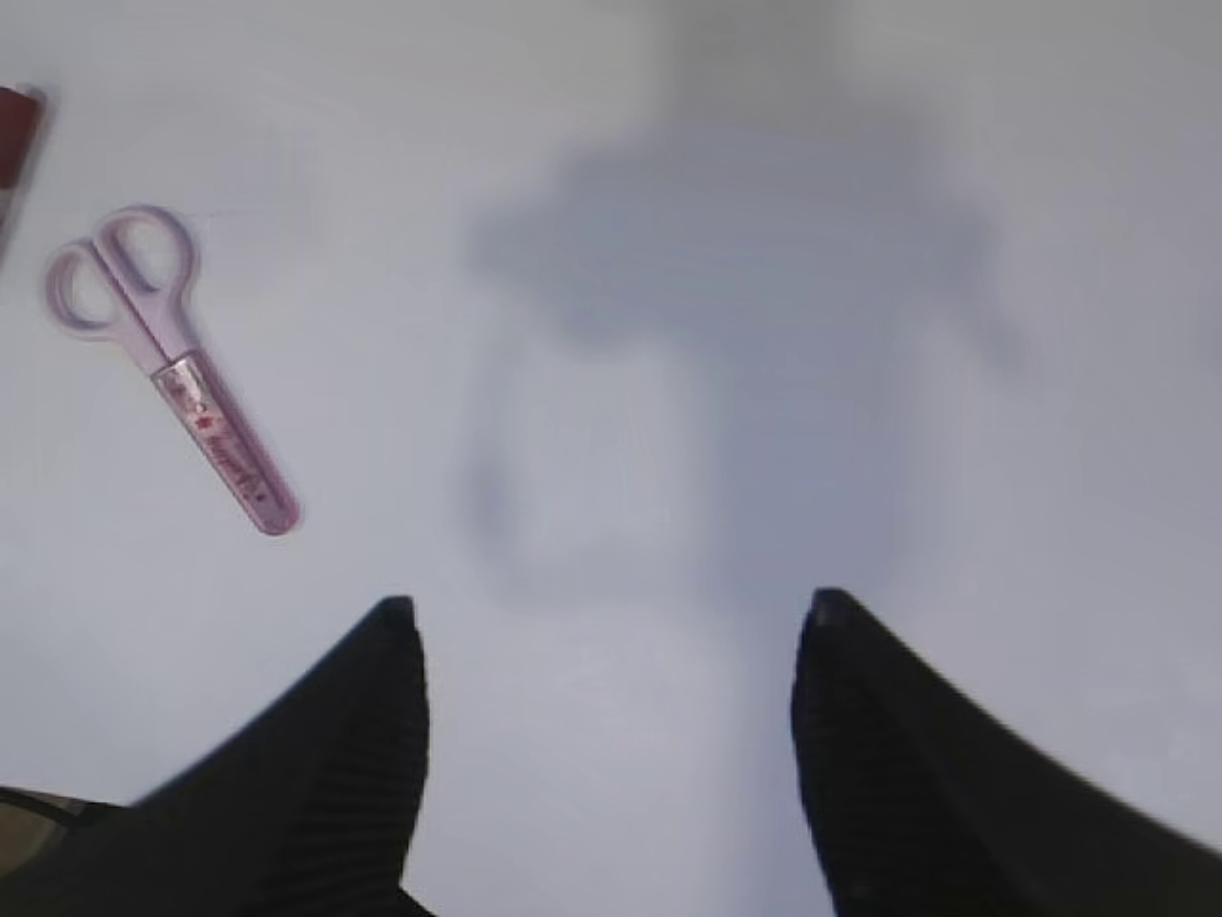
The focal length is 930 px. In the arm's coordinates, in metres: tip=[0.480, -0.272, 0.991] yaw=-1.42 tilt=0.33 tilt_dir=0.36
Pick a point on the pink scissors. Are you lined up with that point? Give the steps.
Pink scissors: at (146, 325)
Where the gripper would land: (637, 434)
Offset right in the image ≈ -0.168 m
Offset up in the image ≈ 0.037 m
Image right, in the arm's axes = (cos(yaw), sin(yaw)) = (cos(-1.42), sin(-1.42)) = (0.150, -0.989)
Image up, in the arm's axes = (-sin(yaw), cos(yaw)) = (0.989, 0.150)
Move = offset right × image right + offset up × image up = -0.168 × (0.150, -0.989) + 0.037 × (0.989, 0.150) = (0.011, 0.172) m
Target = tip + move = (0.480, -0.272) + (0.011, 0.172) = (0.491, -0.100) m
Distance to move = √(0.011² + 0.172²) = 0.172 m
Lined up (within 0.02 m)? 0.172 ≥ 0.02, so no
